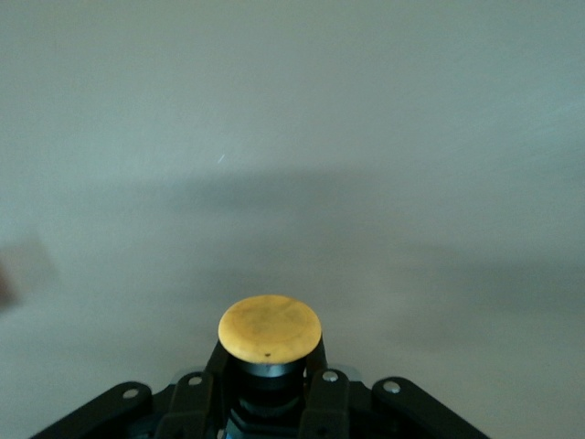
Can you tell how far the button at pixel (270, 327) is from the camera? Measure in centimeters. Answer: About 13.9 centimeters
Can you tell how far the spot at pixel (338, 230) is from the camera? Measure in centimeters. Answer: About 27.1 centimeters
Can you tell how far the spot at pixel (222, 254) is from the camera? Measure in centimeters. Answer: About 29.8 centimeters
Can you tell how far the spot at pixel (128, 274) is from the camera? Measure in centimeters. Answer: About 32.7 centimeters
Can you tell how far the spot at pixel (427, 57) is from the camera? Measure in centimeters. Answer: About 23.5 centimeters
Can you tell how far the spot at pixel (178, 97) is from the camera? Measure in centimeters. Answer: About 28.2 centimeters
